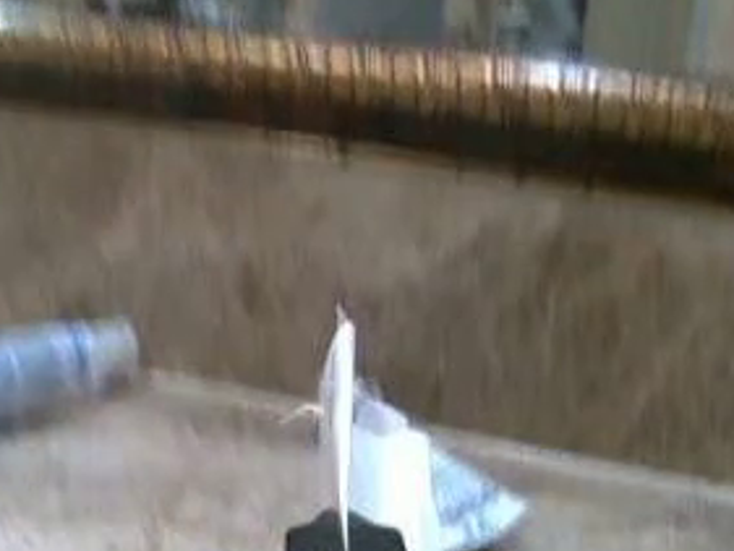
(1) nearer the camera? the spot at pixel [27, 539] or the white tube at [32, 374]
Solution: the spot at pixel [27, 539]
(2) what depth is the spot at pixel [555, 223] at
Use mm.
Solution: 519 millimetres
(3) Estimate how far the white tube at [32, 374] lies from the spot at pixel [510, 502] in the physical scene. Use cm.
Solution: 27.6 centimetres
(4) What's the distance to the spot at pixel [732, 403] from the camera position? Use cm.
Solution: 51.7 centimetres
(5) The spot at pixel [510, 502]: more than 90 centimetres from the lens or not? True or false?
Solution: false
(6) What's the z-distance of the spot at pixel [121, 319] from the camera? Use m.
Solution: 0.570 metres
